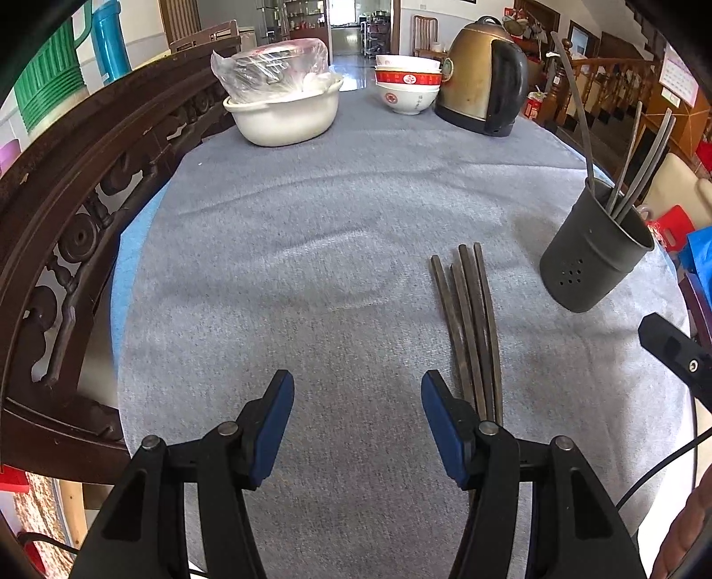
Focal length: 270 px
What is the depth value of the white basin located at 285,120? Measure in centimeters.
29.4
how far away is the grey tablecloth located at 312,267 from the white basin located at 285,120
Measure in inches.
9.2
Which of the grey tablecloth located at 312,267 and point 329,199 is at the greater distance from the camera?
point 329,199
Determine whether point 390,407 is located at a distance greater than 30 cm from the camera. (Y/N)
N
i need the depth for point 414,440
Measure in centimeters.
15.2
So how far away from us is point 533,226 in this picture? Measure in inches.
9.8
